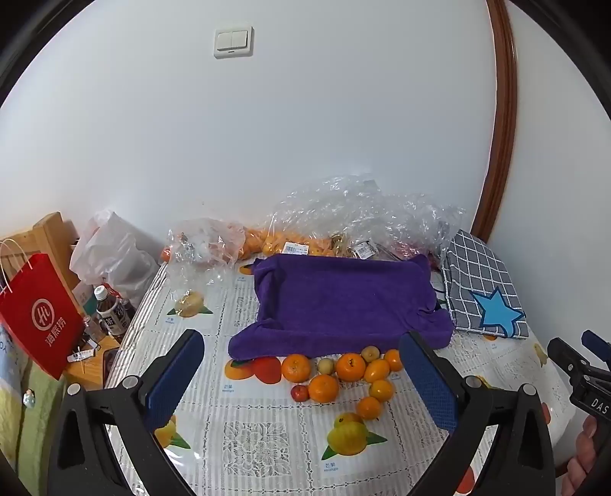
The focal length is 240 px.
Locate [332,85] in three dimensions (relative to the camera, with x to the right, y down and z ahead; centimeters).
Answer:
(7.3, -42.1, 42.8)

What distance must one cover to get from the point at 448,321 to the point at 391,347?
128 millimetres

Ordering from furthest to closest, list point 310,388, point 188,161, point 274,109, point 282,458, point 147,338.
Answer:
1. point 188,161
2. point 274,109
3. point 147,338
4. point 310,388
5. point 282,458

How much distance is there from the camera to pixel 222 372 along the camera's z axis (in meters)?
0.30

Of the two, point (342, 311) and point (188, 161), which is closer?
point (342, 311)

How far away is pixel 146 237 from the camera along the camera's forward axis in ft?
1.96

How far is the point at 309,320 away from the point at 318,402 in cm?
14.9

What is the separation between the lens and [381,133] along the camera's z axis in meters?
0.50

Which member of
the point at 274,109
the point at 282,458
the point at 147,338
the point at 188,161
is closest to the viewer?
the point at 282,458

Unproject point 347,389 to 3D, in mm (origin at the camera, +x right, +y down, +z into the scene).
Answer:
(65, 176, 295)

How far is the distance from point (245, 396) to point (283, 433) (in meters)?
0.07

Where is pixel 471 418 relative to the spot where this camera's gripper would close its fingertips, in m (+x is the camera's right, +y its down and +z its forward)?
(0.051, 0.011, -0.086)

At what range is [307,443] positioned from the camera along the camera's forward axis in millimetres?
225

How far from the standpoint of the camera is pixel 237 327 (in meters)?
0.37

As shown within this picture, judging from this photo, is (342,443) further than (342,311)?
No

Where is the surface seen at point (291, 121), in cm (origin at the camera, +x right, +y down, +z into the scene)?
(-2.4, -33.5, 47.5)

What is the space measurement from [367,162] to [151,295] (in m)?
0.59

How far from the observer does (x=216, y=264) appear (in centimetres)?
46.3

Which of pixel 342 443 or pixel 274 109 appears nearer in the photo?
pixel 342 443

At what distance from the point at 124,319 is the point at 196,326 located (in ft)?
0.71

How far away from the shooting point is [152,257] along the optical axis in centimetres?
57.8

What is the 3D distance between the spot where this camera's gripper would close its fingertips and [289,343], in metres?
0.22

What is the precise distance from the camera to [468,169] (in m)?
0.56

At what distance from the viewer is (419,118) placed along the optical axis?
47.6cm

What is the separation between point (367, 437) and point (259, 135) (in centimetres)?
61.2

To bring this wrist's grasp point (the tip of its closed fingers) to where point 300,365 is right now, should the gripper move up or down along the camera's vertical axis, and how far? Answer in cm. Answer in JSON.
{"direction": "down", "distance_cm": 10.0}

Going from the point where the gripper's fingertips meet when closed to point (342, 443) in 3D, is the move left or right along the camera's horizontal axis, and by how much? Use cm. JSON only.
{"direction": "right", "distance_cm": 5.1}
